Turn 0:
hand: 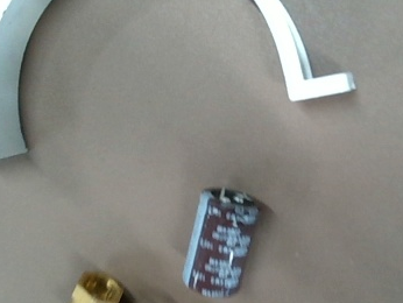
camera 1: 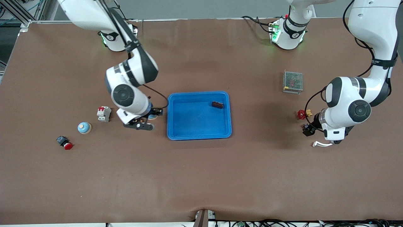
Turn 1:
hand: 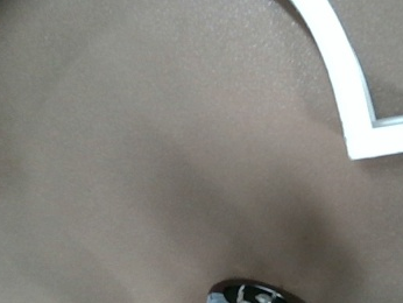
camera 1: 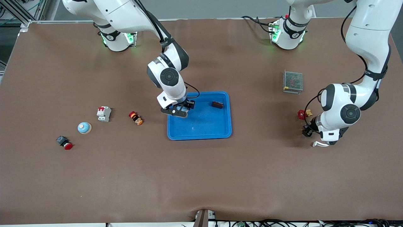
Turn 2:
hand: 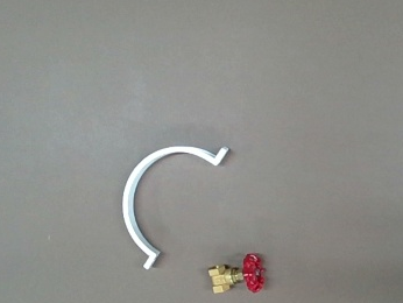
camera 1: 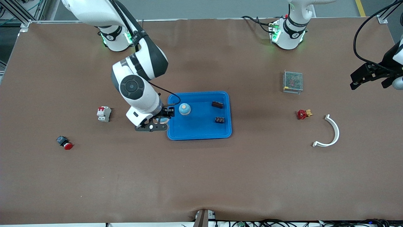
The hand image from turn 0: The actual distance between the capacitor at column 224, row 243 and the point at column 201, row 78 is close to 80 mm.
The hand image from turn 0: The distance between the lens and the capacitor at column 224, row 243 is 204 mm.
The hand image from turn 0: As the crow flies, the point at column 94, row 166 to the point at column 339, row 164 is 128 mm.
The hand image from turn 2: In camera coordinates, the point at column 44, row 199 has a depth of 674 mm.
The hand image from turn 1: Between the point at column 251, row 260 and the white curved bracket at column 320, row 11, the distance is 82 mm.
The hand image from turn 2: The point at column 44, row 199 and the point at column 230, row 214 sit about 269 mm from each other.
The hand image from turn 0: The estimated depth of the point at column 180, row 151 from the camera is 234 mm.
